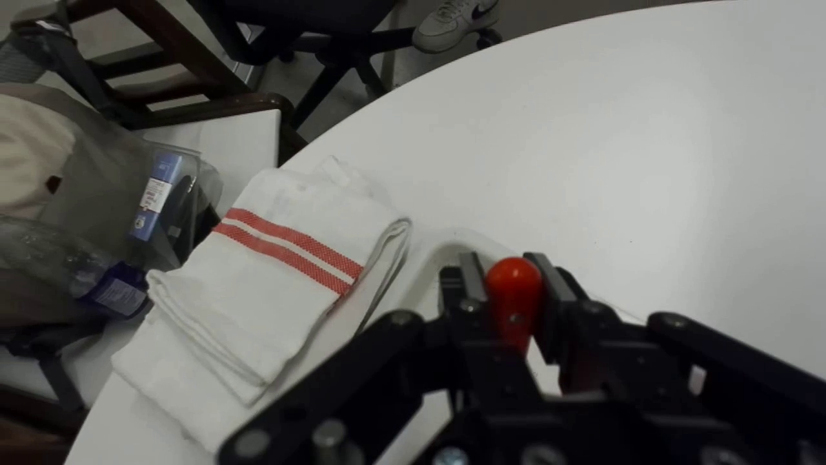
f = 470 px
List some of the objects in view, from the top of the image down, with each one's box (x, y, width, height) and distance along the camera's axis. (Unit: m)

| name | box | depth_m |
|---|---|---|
| wooden chair | [12, 0, 295, 165] | 0.676 |
| blue box | [130, 150, 54, 92] | 0.592 |
| white towel | [112, 160, 298, 293] | 0.312 |
| plastic bottle | [0, 215, 148, 104] | 0.515 |
| white tray | [369, 229, 271, 236] | 0.323 |

